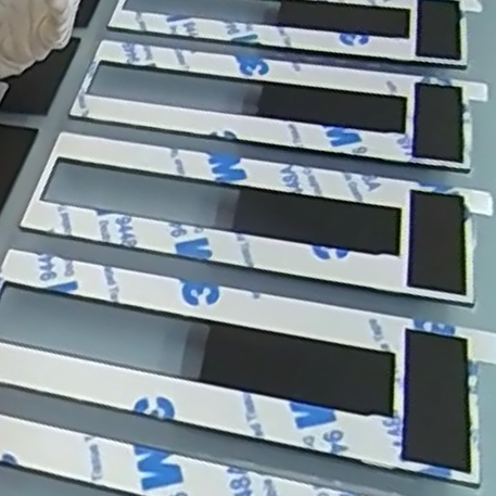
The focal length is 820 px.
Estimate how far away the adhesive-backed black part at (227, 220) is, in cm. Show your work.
Endpoints: (40, 181), (472, 249)
True span: about 8.8 cm
Span in pixels = sqrt((472 - 40)^2 + (249 - 181)^2) = 437 px
Distance = focal length * true span / span in pixels = 820 * 8.8 / 437 = 16.5 cm
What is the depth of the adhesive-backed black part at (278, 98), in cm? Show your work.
Endpoints: (83, 79), (470, 127)
True span: about 8.8 cm
Span in pixels = sqrt((470 - 83)^2 + (127 - 79)^2) = 390 px
Distance = focal length * true span / span in pixels = 820 * 8.8 / 390 = 18.5 cm
